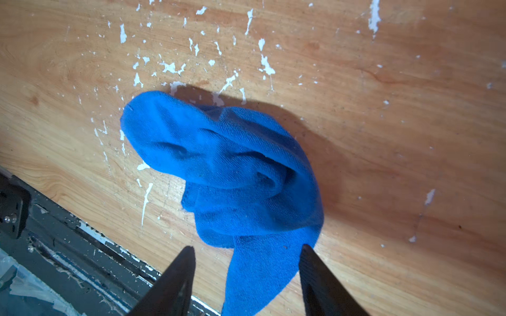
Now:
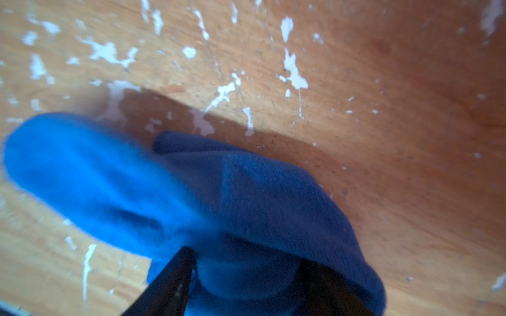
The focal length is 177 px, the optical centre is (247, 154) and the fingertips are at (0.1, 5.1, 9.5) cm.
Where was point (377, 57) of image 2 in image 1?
[312, 52]
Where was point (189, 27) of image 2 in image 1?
[211, 50]
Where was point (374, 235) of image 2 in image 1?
[327, 164]
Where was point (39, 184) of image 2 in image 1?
[135, 130]
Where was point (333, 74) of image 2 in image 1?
[288, 64]
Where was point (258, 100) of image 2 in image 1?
[247, 83]
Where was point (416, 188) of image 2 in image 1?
[350, 128]
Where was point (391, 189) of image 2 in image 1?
[333, 130]
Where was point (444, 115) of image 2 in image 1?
[358, 79]
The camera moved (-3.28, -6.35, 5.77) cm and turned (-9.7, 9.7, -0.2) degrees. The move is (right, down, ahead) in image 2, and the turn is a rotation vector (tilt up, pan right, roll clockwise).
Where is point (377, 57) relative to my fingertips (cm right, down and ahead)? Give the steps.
Match in image 1: (312, 52)
Lens distortion: small
Corrected for the turn = (312, 52) rotated by (9.7, -9.7, 0.2) degrees = (286, 14)
Parallax in x = 286 − 377 = -91 px
Pixels from centre = 286 − 247 = 39 px
Depth = (focal length × move right − pixels from centre × move ahead) / parallax = (177 × (-3.28) − 39 × 5.77) / (-91) = (-580.56 − 225.03) / (-91) = -805.59 / (-91) = 8.9 cm
Right of the camera ≈ 6.5 cm
Down from the camera ≈ -4.5 cm
From the fingertips = (right, down, depth) − fingertips = (6.5, -4.5, 8.9) − (0.1, 5.1, 9.5) = (6.4, -9.6, -0.6) cm
Is that point where the fingertips would close? no
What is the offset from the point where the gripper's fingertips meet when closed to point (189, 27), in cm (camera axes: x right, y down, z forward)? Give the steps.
Match in image 1: (211, 50)
Lens distortion: small, but non-square pixels can throw off triangulation
Estimated depth ≈ 9.3 cm
Right of the camera ≈ -3.1 cm
Down from the camera ≈ -6.2 cm
From the fingertips = (right, down, depth) − fingertips = (-3.1, -6.2, 9.3) − (0.1, 5.1, 9.5) = (-3.2, -11.3, -0.2) cm
Is that point where the fingertips would close? no
